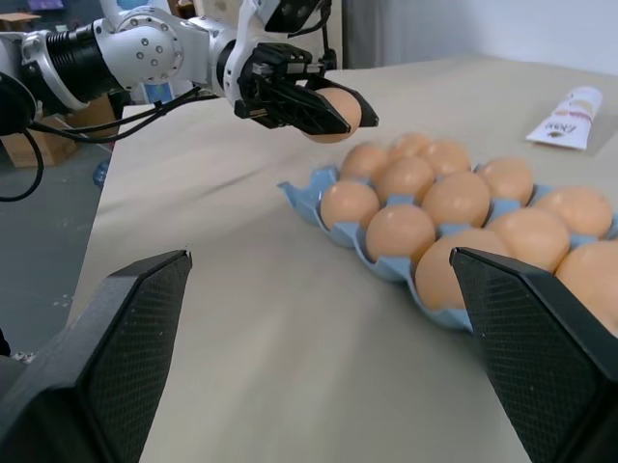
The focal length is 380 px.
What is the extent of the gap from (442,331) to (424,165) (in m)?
0.12

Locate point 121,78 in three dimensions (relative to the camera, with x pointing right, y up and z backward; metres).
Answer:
(-0.157, 0.131, -0.327)

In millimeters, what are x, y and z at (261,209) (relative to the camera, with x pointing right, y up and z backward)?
(-37, 18, -344)

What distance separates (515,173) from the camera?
0.26m

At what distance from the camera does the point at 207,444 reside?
0.17 meters

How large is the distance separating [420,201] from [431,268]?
3.28 inches

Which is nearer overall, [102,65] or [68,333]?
[68,333]

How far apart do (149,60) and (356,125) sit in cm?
18.6

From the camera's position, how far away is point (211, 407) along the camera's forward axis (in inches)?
7.22

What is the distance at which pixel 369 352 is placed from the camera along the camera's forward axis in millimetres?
205

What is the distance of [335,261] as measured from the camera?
0.27 metres

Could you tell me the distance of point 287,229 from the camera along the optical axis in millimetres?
314

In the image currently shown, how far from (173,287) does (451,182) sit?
0.21 meters

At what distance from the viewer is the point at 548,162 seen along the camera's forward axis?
38.4cm

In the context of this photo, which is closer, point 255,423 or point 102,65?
point 255,423

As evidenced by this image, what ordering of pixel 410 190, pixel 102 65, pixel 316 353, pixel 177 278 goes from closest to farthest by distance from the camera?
pixel 177 278, pixel 316 353, pixel 410 190, pixel 102 65

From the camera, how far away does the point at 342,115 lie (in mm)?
275

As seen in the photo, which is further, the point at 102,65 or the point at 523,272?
the point at 102,65

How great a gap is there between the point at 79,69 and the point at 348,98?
0.22 m

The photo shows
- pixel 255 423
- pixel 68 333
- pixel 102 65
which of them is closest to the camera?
pixel 68 333

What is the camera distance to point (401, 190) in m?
0.27

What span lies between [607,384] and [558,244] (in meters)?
0.17

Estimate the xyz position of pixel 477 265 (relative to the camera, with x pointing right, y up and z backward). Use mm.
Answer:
(43, -9, -93)
